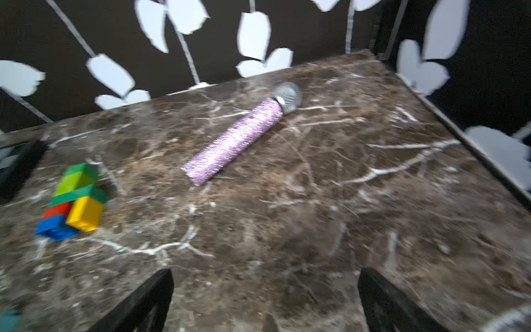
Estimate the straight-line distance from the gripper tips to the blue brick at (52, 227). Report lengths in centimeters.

It's 33.8cm.

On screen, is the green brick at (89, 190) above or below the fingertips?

In the image, the green brick at (89, 190) is above the fingertips.

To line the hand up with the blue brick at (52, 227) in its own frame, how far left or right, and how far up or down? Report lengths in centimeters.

The gripper should go 29.5cm to the left and 9.4cm down.

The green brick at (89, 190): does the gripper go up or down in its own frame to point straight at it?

You'd move down.

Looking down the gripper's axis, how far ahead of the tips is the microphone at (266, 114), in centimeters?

Still 25.5cm.

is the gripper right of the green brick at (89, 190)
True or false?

True.

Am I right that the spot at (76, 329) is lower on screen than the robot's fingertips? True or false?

True.

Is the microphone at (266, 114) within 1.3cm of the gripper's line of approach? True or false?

False.

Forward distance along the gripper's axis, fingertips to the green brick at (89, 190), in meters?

The green brick at (89, 190): 0.181m.

